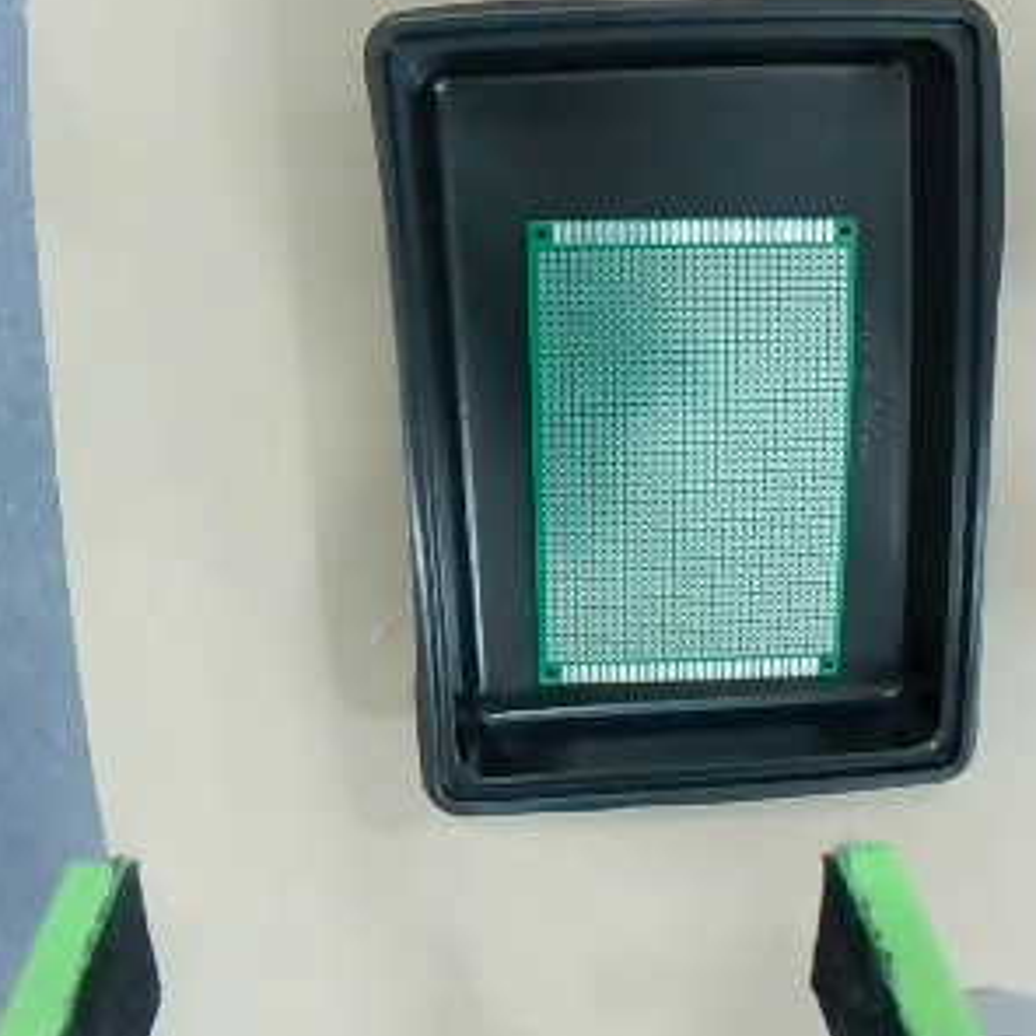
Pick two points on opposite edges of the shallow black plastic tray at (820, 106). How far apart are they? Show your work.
Actual span: about 13.4 cm
Edges: (405, 413), (989, 381)
Span in pixels = sqrt((989 - 405)^2 + (413 - 381)^2) = 585 px
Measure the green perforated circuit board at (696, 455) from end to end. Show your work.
Actual span: about 11.9 cm
Edges: (693, 223), (699, 682)
Span in pixels = sqrt((699 - 693)^2 + (682 - 223)^2) = 459 px
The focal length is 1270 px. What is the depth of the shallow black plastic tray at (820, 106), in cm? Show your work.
Distance = focal length * actual span / span in pixels = 1270 * 13.4 / 585 = 29.1 cm
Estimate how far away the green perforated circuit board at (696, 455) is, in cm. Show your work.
Distance = focal length * actual span / span in pixels = 1270 * 11.9 / 459 = 32.9 cm
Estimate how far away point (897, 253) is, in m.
0.293
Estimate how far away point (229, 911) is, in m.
0.357
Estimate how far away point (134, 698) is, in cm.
33.6
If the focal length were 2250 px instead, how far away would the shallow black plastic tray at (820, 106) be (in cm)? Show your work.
Distance = focal length * actual span / span in pixels = 2250 * 13.4 / 585 = 51.5 cm
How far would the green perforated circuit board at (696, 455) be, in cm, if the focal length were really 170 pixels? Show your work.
Distance = focal length * actual span / span in pixels = 170 * 11.9 / 459 = 4.4 cm
